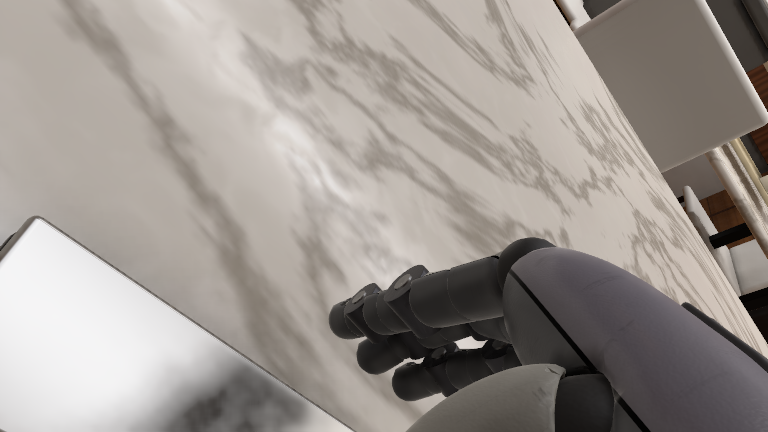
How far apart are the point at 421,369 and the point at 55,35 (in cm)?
15.5

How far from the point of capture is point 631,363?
0.08 meters

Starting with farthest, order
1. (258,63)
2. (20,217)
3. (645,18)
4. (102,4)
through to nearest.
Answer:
(645,18) → (258,63) → (102,4) → (20,217)

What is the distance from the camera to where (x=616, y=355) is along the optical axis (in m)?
0.08

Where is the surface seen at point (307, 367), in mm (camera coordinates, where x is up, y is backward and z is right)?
(-54, -218, -27)

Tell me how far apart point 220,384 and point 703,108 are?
4.708ft

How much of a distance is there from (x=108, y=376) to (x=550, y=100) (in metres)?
0.56

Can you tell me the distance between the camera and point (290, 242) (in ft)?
0.78

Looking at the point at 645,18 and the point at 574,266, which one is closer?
the point at 574,266

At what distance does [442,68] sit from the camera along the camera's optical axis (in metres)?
0.44

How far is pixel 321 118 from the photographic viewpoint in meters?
0.29

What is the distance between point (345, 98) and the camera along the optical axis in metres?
0.32

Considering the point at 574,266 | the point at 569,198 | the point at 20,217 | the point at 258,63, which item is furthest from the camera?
the point at 569,198

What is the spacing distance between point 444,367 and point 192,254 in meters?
0.09

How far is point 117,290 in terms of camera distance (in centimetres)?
15.7

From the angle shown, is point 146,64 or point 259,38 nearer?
point 146,64

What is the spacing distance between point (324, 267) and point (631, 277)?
6.40 inches

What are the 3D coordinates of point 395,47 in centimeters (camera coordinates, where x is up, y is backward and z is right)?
(10.7, -39.2, 0.7)

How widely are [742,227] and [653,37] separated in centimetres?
188.9

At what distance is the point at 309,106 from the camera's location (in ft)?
0.95

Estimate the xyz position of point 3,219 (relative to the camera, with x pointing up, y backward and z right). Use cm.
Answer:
(-0.1, -15.9, -9.8)

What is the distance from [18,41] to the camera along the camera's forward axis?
0.607 ft

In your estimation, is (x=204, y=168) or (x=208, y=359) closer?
(x=208, y=359)
